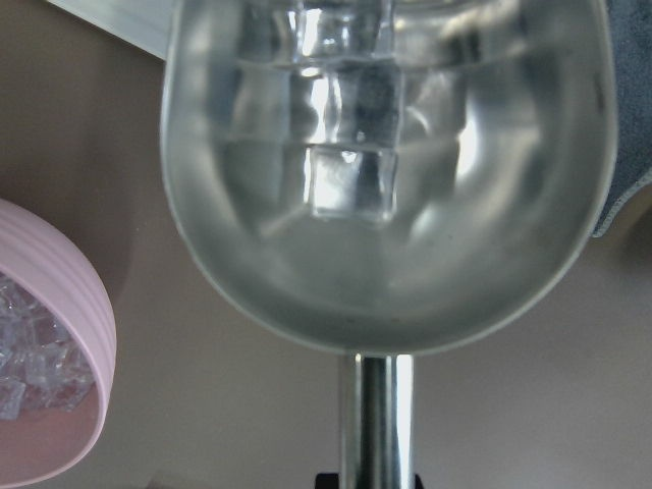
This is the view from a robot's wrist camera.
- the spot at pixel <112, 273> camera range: 33.2 cm
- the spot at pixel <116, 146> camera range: 28.6 cm
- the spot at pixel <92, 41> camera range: 25.7 cm
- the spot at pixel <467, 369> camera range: 38.3 cm
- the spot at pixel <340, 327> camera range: 21.2 cm
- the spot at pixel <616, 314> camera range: 35.8 cm
